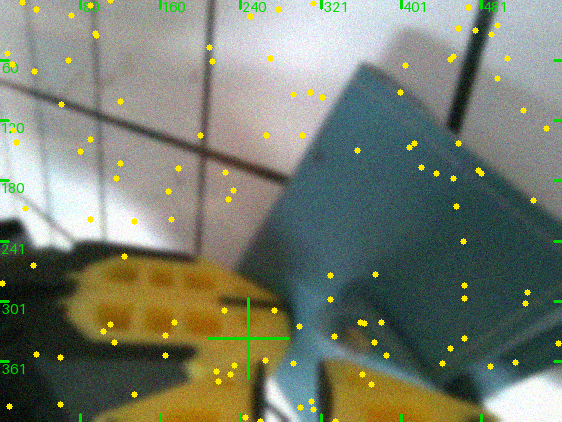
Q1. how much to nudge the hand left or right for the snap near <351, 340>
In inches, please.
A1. right by 0.6

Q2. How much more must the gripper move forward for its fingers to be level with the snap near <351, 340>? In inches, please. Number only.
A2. 0.4

